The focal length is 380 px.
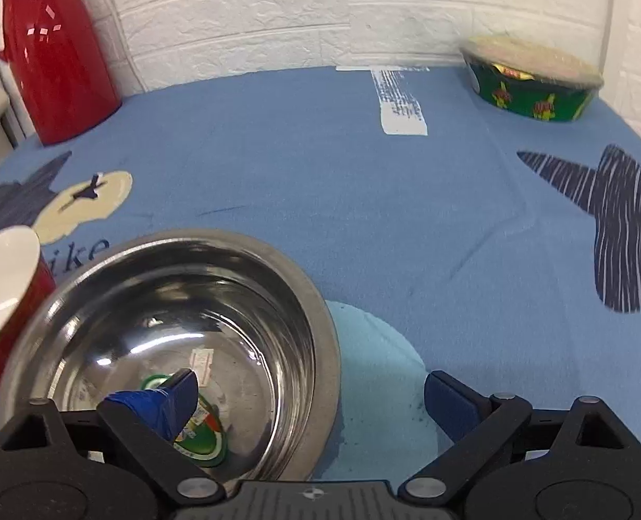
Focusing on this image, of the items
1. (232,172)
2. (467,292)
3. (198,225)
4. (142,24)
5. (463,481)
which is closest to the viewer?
(463,481)

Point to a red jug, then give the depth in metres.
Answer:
[49,43], 0.358 metres

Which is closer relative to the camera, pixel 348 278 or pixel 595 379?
pixel 595 379

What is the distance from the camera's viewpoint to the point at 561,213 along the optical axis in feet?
0.752

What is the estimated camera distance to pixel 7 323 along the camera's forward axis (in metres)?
0.142

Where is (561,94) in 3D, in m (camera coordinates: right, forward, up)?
(0.238, 0.306, 0.167)

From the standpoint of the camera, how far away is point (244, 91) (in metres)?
0.431

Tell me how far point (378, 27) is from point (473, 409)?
1.571 feet

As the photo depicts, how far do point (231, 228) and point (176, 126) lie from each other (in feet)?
0.690

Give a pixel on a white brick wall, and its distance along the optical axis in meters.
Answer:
(262,2), 0.420 meters

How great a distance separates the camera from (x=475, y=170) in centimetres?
27.0

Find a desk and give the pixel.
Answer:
(315, 175)

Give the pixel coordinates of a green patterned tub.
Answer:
(532, 81)

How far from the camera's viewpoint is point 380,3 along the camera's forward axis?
405 mm

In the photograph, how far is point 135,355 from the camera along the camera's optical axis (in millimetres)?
160

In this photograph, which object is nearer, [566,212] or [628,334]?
[628,334]

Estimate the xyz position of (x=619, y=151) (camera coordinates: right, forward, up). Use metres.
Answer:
(0.293, 0.288, 0.111)

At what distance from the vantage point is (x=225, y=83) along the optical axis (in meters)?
0.472

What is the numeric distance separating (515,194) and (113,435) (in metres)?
0.268

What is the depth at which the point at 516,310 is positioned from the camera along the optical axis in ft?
0.593

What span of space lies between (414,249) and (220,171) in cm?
17.0

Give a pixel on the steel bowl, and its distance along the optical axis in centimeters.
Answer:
(169, 335), 16.5 centimeters
